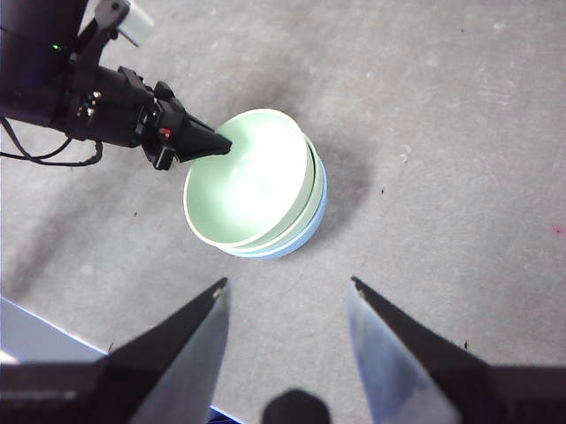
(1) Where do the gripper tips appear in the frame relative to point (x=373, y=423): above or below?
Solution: Above
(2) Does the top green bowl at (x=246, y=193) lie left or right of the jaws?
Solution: Left
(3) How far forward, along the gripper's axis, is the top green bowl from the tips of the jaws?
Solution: About 29.0 centimeters
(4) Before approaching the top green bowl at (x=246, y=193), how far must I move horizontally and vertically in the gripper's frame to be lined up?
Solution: Left: 4.6 centimeters; down: 6.2 centimeters
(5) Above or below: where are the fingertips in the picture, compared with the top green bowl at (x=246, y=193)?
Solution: Below
